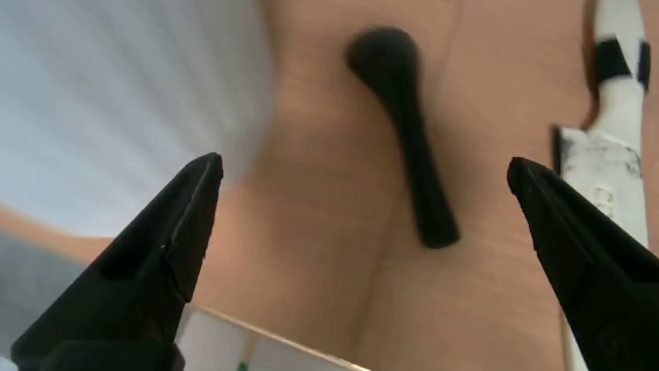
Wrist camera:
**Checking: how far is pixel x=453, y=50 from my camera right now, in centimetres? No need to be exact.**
around 27 cm

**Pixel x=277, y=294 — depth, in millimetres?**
around 207 mm

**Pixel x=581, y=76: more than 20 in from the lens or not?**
no

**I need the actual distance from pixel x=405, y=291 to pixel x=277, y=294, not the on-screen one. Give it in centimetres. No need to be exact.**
around 7 cm

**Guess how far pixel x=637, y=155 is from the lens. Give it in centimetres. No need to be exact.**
around 22 cm

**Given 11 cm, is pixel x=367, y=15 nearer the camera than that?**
no

